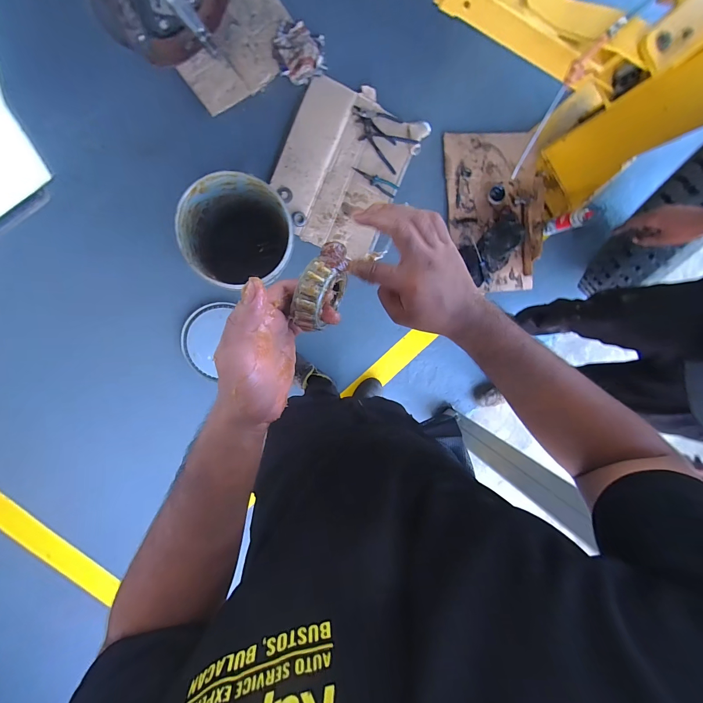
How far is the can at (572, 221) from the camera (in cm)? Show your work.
Edges: (543, 229), (594, 213)
Physical size ≈ 21.5 cm
Apparent size = sqrt((594 - 543)^2 + (229 - 213)^2) = 53 px
Focal length ≈ 330 px
Depth = focal length * physical size / apparent size = 330 * 21.5 / 53 = 133.9 cm
